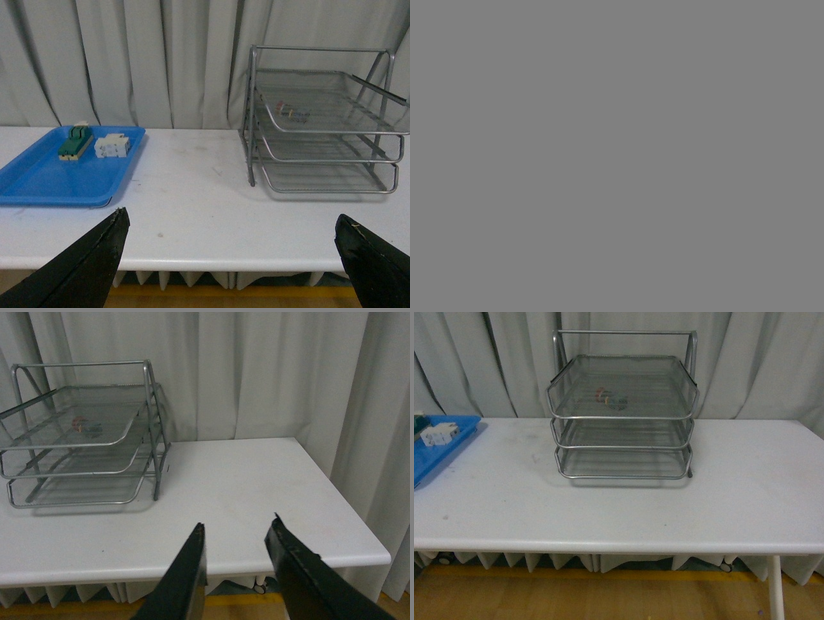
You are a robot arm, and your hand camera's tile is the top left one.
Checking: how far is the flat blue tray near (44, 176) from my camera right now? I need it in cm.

Somewhere near 55.7 centimeters.

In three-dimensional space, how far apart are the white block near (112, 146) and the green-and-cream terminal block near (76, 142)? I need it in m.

About 0.106 meters apart.

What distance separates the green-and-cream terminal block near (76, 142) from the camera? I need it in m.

Depth: 0.630 meters.

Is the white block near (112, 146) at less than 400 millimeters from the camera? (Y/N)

N

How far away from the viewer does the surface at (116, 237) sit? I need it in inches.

Maybe 3.5 inches.

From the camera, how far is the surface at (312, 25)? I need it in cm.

I'd say 59.6 centimeters.

